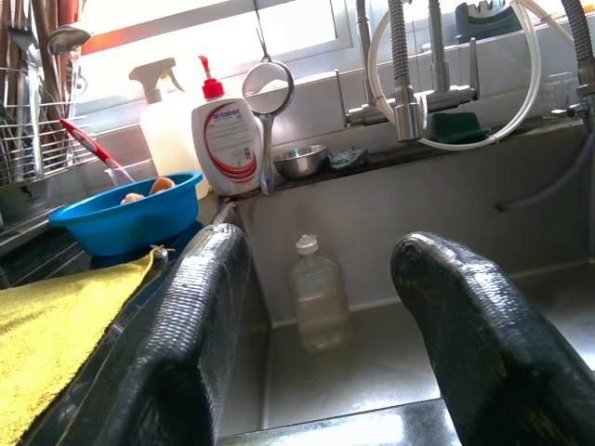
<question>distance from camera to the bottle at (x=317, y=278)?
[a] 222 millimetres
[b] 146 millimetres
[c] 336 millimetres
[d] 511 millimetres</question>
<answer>[d]</answer>
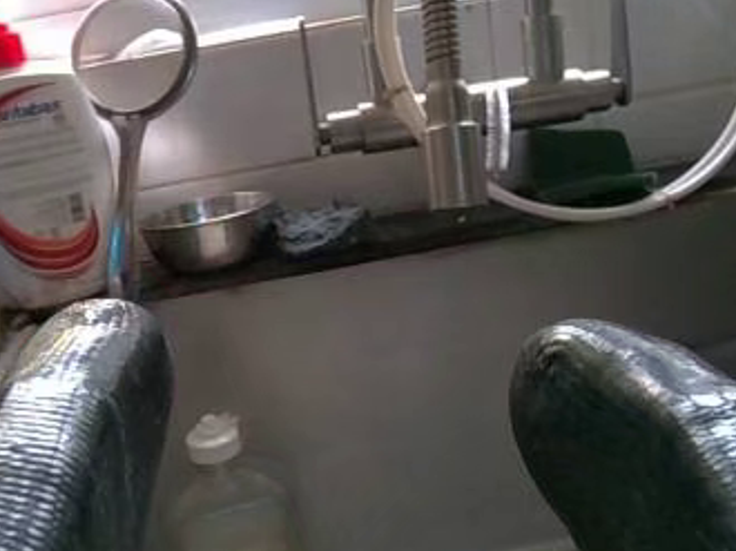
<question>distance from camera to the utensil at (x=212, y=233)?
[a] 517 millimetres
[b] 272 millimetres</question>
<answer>[a]</answer>
